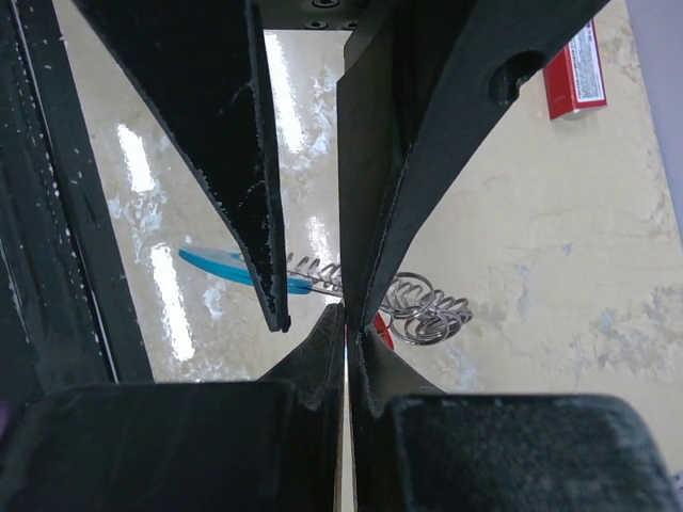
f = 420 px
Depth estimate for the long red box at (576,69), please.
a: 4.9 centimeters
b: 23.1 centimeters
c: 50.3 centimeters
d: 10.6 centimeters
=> c
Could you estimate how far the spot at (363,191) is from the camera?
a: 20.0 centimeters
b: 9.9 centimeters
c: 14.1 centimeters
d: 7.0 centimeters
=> b
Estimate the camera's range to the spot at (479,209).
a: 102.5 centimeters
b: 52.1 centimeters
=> b
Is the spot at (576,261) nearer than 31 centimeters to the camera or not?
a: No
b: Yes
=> a
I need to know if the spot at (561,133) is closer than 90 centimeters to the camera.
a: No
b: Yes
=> b
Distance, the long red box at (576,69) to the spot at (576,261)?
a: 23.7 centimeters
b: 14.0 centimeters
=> a
